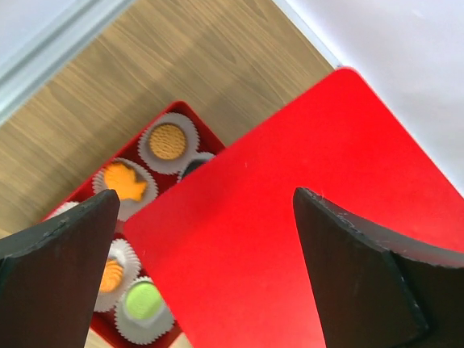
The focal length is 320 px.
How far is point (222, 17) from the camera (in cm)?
48.0
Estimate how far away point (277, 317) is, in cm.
25.8
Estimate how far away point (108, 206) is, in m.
0.138
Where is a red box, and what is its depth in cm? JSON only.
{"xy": [102, 323], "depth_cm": 36.4}
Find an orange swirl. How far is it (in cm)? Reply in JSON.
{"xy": [113, 270], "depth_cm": 38.3}
